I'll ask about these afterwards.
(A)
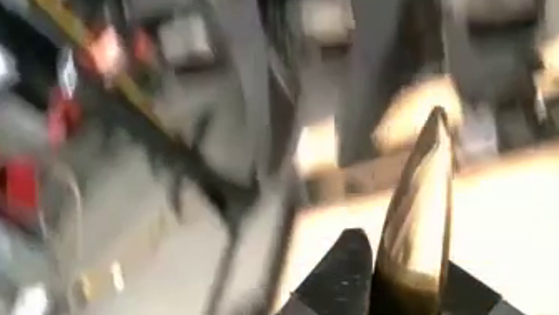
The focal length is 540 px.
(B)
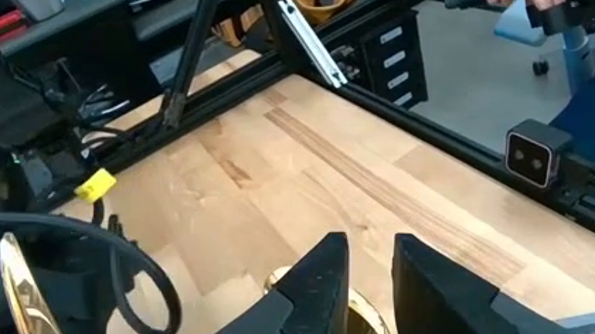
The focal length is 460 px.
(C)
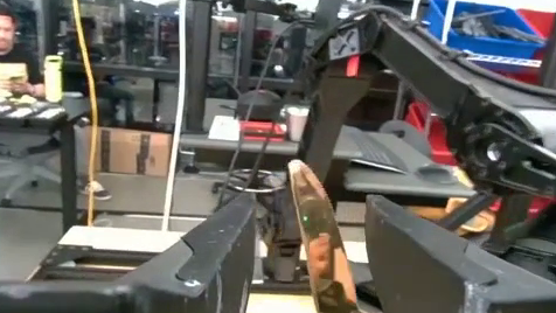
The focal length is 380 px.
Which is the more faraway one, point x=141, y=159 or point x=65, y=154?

point x=141, y=159

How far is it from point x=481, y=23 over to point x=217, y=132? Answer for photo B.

2.103 m

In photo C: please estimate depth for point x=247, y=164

0.902 m

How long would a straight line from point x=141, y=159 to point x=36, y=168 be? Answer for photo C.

0.762 m

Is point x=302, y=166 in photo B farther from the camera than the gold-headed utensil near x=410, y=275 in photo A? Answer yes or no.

yes

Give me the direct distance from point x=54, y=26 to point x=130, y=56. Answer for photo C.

0.601 m

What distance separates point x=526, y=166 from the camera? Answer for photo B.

0.387 m

